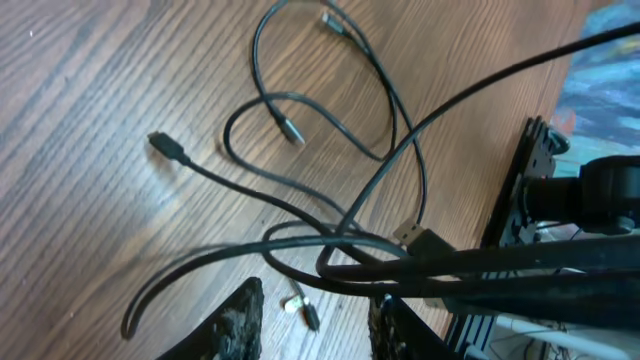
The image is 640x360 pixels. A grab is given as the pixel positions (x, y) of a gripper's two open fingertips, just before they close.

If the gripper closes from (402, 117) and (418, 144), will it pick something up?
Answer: Yes

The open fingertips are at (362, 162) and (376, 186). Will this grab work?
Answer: No

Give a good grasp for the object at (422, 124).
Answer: [[403, 118], [418, 144]]

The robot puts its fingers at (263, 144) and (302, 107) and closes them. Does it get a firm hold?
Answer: Yes

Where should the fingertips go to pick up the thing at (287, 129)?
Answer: [[273, 136], [295, 116]]

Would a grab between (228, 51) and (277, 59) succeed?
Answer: Yes

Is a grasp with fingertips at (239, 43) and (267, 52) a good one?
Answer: Yes

